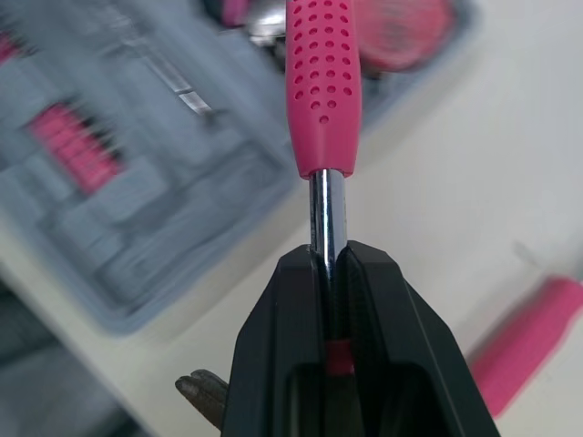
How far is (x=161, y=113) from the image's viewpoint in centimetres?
17.6

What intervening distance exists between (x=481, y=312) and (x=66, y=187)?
0.216m

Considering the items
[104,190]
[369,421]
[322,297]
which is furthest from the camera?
[104,190]

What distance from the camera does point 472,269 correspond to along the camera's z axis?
0.189 meters

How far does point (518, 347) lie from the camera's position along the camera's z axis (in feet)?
0.559

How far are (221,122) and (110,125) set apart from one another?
2.13 inches

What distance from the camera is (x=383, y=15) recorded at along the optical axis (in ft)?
0.590

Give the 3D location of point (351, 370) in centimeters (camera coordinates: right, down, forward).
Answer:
(1.3, 3.2, 7.7)

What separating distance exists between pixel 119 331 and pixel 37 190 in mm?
78

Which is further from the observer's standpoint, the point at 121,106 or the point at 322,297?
the point at 121,106

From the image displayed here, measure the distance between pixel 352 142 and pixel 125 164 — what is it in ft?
0.389

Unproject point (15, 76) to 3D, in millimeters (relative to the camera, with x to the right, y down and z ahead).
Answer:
(-133, -69, 170)

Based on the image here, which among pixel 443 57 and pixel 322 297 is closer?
pixel 322 297

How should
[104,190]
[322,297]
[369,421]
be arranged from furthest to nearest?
[104,190], [322,297], [369,421]

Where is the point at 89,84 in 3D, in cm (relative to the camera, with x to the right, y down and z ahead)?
(-10.1, -6.8, 17.7)

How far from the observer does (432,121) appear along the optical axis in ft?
0.642

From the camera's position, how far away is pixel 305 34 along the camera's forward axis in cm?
11.1

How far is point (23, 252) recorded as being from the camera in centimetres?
17.4

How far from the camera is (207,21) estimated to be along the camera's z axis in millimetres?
181

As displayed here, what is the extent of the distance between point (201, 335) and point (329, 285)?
0.109m

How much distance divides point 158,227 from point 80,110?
2.72 inches

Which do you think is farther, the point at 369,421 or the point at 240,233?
the point at 240,233

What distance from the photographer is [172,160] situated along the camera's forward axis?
175 mm
